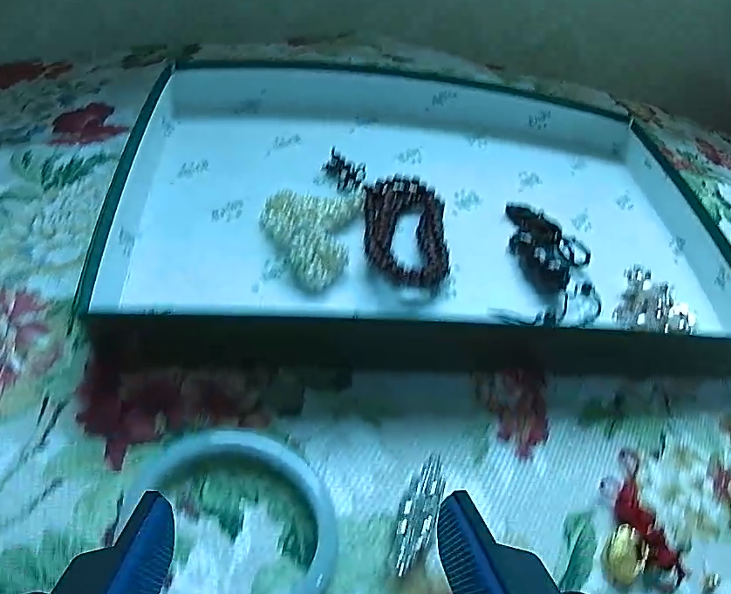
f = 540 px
The surface at (197, 357) lies at a distance from the surface at (495, 133) of about 264 millimeters.
The surface at (575, 449) and the surface at (329, 529) are 107 millimeters apart.
Looking at the surface at (285, 350) and the surface at (329, 529), the camera sits closer to the surface at (329, 529).
Between the surface at (495, 133) and the surface at (724, 299), the object deeper in the scene is the surface at (495, 133).
The camera's distance to the surface at (590, 491) comes out to 187 millimeters.
The depth of the surface at (575, 449) is 199 millimeters.
The photo places the surface at (197, 357) at a depth of 193 millimeters.
